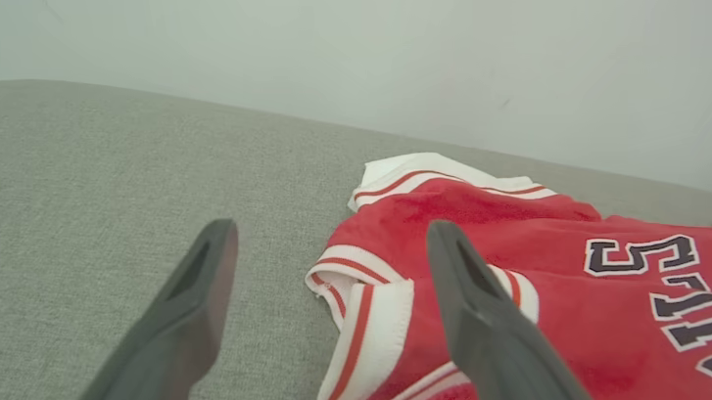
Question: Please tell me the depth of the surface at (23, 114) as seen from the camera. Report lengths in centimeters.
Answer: 35cm

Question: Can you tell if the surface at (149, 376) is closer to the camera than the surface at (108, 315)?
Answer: yes

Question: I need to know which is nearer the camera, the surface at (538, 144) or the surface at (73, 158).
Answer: the surface at (73, 158)

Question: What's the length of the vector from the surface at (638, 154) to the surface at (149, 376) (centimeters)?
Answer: 76cm

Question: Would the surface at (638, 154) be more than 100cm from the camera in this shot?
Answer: no

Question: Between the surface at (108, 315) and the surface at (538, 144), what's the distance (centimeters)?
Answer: 61cm

